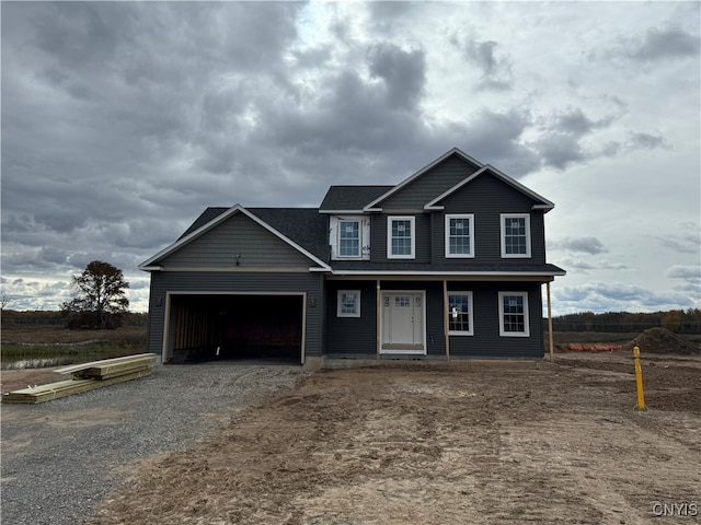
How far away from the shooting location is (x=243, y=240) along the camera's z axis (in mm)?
15172

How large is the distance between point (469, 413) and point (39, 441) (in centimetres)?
715

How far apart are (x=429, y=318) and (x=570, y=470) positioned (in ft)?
36.6

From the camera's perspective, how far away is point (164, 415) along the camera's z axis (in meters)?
8.63

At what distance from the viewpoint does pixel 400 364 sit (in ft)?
51.3

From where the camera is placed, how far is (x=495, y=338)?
53.6 ft

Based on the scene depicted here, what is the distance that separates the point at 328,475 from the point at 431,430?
8.35 feet

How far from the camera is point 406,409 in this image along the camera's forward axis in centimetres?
901

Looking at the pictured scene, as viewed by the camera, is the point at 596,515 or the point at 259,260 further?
the point at 259,260

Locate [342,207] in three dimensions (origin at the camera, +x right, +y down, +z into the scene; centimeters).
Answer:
(-31, -212, 1769)

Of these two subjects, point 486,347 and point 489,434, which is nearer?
point 489,434

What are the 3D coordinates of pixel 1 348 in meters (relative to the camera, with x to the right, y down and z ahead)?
(-17.92, 4.42, 23.70)

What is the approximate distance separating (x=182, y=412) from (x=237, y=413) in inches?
41.7

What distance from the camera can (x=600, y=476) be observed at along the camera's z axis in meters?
5.36

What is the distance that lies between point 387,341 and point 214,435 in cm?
1027

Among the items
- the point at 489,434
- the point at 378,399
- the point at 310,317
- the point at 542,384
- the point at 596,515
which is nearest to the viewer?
the point at 596,515

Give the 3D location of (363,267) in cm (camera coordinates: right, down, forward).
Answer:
(44, 17, 1609)

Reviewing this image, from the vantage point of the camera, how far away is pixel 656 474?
5.44m

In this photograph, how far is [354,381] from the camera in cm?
1262

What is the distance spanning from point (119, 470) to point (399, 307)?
12270mm

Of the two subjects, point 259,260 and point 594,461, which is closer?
point 594,461

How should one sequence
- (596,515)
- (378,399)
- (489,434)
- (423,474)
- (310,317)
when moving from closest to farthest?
(596,515) → (423,474) → (489,434) → (378,399) → (310,317)

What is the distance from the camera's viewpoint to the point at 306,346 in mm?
14734
